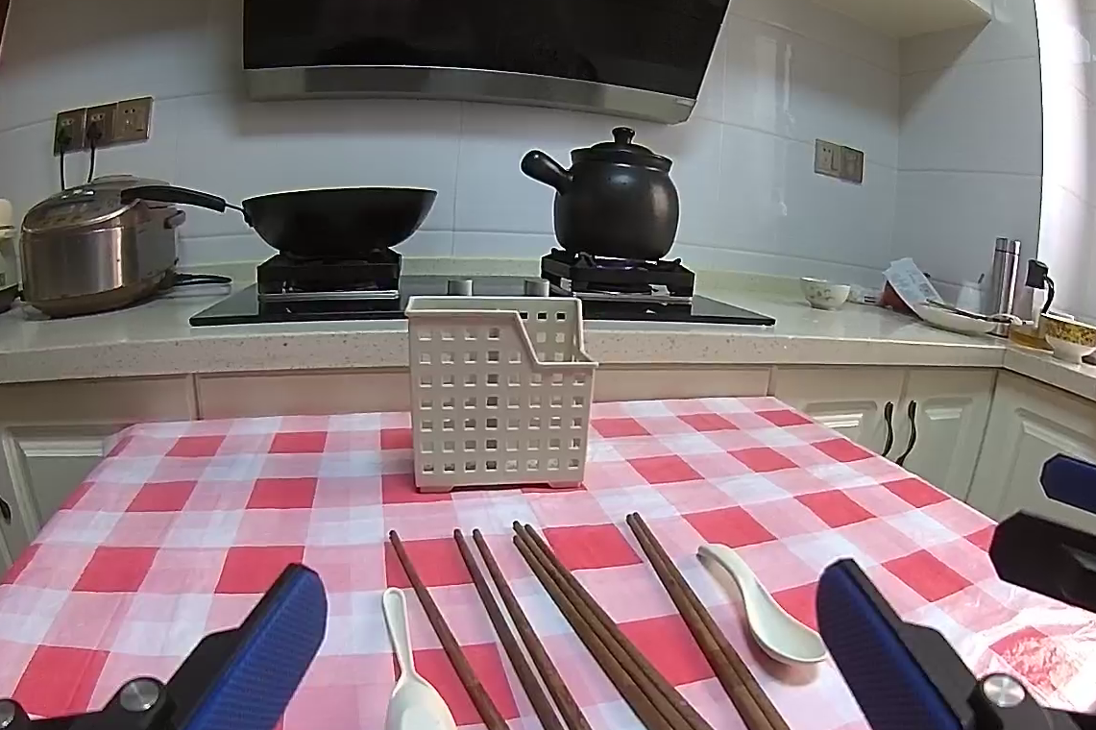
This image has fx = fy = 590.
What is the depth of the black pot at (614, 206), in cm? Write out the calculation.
Real size ≈ 19.8 cm
Edges: (554, 216), (673, 184)
Apparent size = √((673 − 554)² + (216 − 184)²) = 123 px
Distance from the camera = focal length × real size / apparent size = 590 × 19.8 / 123 = 95.0 cm
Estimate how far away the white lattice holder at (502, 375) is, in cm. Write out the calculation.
Real size ≈ 13.9 cm
Edges: (412, 394), (592, 387)
Apparent size = √((592 − 412)² + (394 − 387)²) = 180 px
Distance from the camera = focal length × real size / apparent size = 590 × 13.9 / 180 = 45.6 cm
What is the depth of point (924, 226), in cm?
136.4
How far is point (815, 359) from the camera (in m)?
0.780
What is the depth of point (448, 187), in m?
1.133
